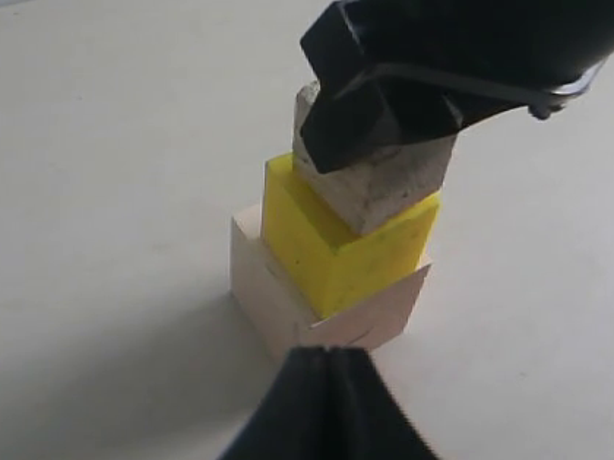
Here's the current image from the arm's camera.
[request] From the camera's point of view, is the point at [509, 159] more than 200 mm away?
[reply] Yes.
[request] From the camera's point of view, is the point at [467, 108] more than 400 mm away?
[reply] No.
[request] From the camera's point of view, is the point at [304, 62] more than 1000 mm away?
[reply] No.
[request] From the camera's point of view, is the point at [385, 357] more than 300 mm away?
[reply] Yes.
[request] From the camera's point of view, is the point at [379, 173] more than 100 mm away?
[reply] Yes.
